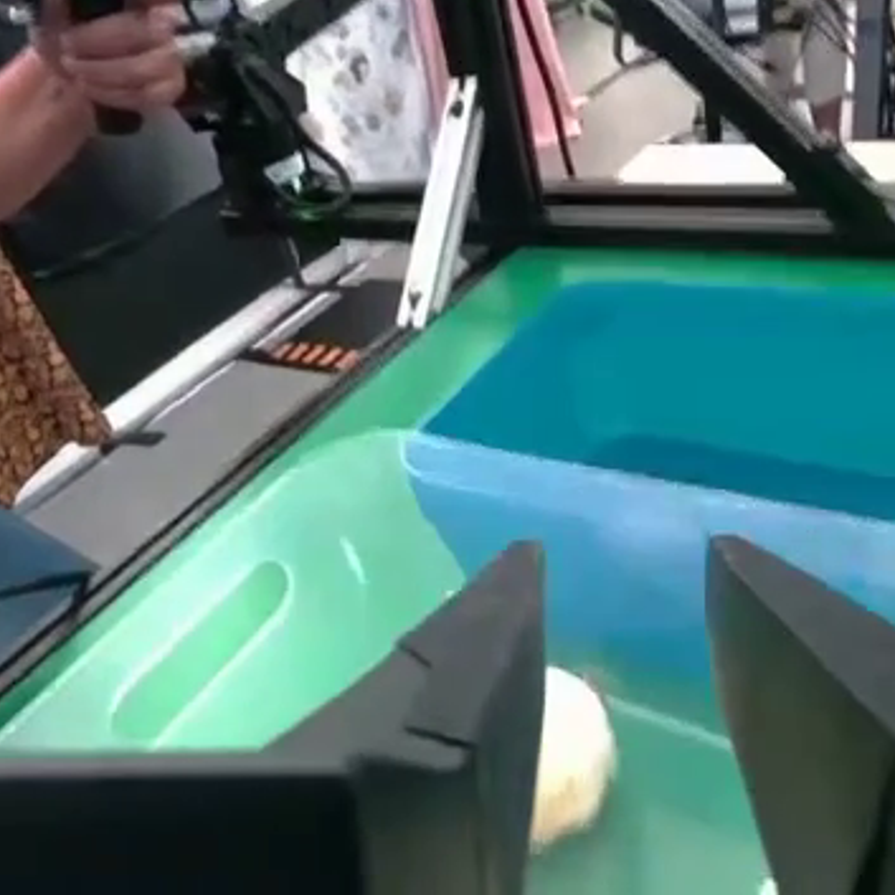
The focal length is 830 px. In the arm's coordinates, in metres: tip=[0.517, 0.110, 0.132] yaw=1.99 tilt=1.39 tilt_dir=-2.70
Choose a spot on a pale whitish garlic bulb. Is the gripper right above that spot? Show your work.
Pale whitish garlic bulb: pixel (579, 741)
Where the gripper would land: below the image
Gap right in the image ~ -0.016 m
Gap up in the image ~ 0.053 m
Image right, in the arm's axes = (cos(yaw), sin(yaw)) = (cos(1.99), sin(1.99)) = (-0.407, 0.913)
Image up, in the arm's axes = (-sin(yaw), cos(yaw)) = (-0.913, -0.407)
Move = gap right * image right + gap up * image up = -0.016 * (-0.407, 0.913) + 0.053 * (-0.913, -0.407) = (-0.042, -0.036) m
Goal = tip + move = (0.517, 0.110) + (-0.042, -0.036) = (0.475, 0.074) m
Length of the move = sqrt((-0.042)**2 + (-0.036)**2) = 0.055 m
Lined up (within 0.02 m)? 0.055 >= 0.02, so no
